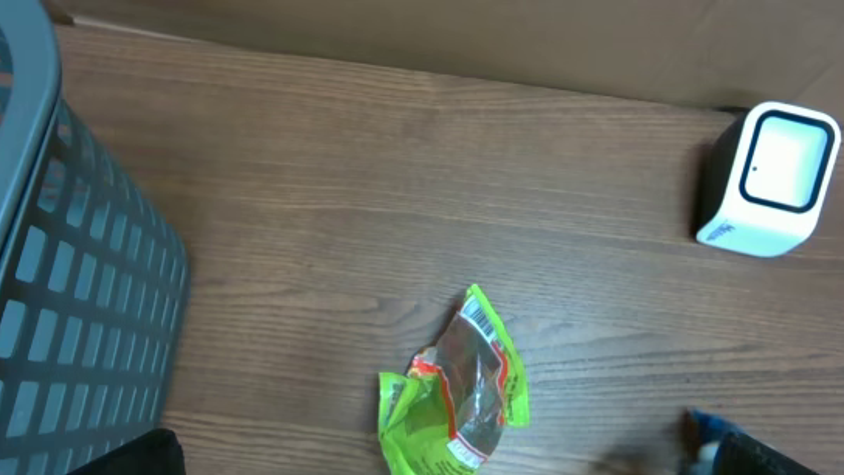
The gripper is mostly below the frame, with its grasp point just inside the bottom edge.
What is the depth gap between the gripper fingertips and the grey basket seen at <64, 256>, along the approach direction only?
Roughly 18.0cm
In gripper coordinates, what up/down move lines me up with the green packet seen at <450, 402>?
19.5cm down
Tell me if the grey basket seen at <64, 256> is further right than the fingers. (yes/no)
No
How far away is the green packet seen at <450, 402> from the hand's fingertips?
Roughly 31.9cm
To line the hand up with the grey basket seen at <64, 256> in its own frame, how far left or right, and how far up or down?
20.7cm left, 3.6cm down
